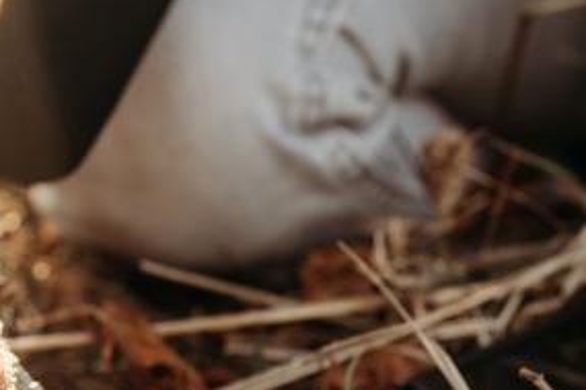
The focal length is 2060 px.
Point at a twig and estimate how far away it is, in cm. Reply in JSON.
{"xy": [216, 321], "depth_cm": 78.0}
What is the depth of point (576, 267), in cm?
80.6
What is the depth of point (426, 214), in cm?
85.1
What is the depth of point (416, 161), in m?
0.848
